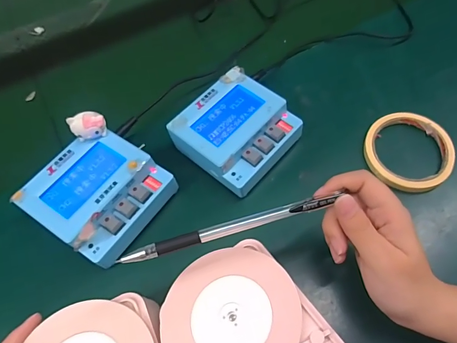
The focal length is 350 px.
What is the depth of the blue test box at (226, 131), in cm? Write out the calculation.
Opposite edges: (272, 90), (200, 167)
True size parallel to the image plane ≈ 11.0 cm
Apparent size = √((272 − 200)² + (167 − 90)²) = 105 px
Depth = focal length × true size ÷ apparent size = 350 × 11.0 ÷ 105 = 36.7 cm
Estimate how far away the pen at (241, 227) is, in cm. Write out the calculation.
Opposite edges: (116, 261), (343, 194)
True size parallel to the image plane ≈ 16.1 cm
Apparent size = √((343 − 116)² + (261 − 194)²) = 237 px
Depth = focal length × true size ÷ apparent size = 350 × 16.1 ÷ 237 = 23.8 cm
